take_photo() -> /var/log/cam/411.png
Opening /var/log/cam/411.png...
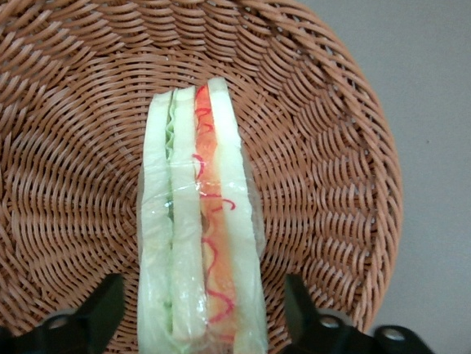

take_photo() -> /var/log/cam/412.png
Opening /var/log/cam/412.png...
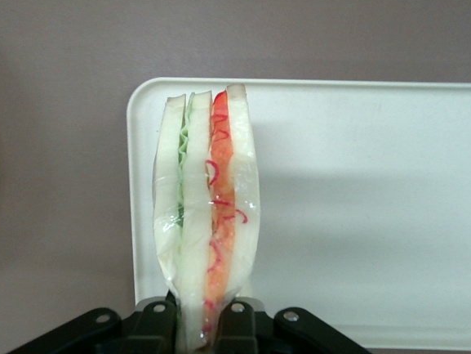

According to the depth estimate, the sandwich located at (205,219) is 13.1 centimetres from the camera.
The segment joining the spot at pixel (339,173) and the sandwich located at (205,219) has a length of 21.0 centimetres.
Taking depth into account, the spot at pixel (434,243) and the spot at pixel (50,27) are 42.2 centimetres apart.
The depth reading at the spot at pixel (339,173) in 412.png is 30.7 centimetres.
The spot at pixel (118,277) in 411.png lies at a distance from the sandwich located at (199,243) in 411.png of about 4.9 centimetres.
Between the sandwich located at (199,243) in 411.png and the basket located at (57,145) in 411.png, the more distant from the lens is the basket.
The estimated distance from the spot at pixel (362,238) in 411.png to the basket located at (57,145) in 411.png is 20.8 centimetres.
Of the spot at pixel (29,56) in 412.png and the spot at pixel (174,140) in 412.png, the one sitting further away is the spot at pixel (29,56) in 412.png.
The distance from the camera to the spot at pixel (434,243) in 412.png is 31.9 centimetres.
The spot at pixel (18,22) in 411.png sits 16.8 centimetres from the camera.
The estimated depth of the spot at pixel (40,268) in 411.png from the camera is 22.2 centimetres.
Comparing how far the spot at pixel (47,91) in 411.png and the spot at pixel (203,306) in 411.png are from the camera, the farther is the spot at pixel (47,91) in 411.png.
